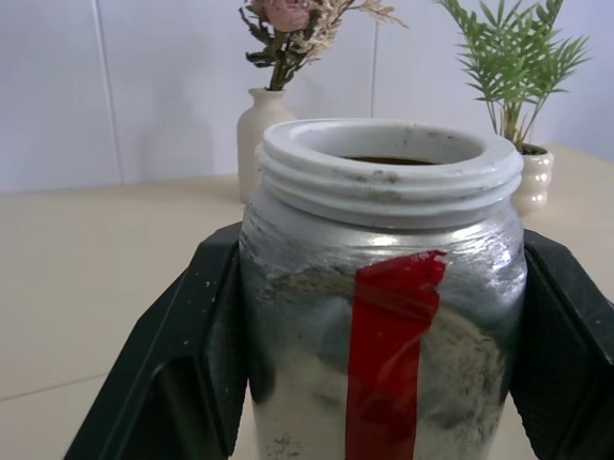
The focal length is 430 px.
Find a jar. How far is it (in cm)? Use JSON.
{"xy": [383, 264], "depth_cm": 6.0}
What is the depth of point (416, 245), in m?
0.06
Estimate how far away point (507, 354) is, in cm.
6.9
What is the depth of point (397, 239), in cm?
6.1
